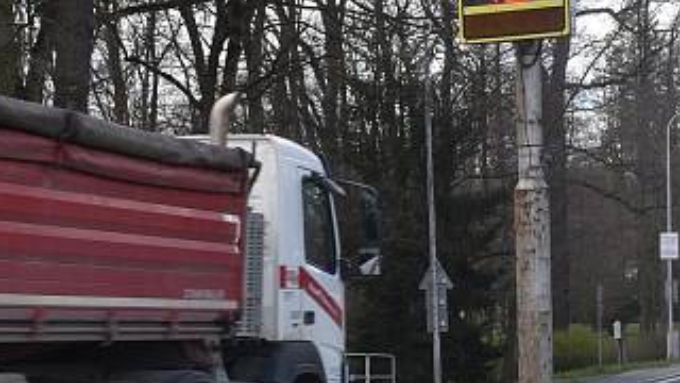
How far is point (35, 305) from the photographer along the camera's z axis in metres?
7.30

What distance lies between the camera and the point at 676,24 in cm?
3989

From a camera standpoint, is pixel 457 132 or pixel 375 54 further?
pixel 457 132

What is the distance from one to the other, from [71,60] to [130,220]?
1040cm

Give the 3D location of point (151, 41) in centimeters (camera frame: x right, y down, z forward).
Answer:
(-399, -320, 3125)

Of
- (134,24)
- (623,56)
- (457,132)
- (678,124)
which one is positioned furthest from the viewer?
(678,124)

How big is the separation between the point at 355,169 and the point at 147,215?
29.3 m

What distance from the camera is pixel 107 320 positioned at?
806 centimetres

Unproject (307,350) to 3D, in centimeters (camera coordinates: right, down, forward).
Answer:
(-24, 116, 1067)

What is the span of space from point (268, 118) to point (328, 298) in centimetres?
2099

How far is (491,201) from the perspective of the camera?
37.9m

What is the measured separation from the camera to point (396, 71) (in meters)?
36.2

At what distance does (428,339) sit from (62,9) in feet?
67.4

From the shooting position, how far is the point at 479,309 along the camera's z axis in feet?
124

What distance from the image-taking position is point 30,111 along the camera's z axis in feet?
24.1

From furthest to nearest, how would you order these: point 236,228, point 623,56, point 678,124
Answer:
1. point 678,124
2. point 623,56
3. point 236,228

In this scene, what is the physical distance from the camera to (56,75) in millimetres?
18565

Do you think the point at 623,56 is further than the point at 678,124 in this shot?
No

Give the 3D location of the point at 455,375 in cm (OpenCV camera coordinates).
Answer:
(297, 473, 3704)

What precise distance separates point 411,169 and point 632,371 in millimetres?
15325

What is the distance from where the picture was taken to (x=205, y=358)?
962 centimetres

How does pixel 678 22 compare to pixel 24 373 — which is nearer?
pixel 24 373

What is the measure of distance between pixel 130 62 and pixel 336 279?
18.8 meters
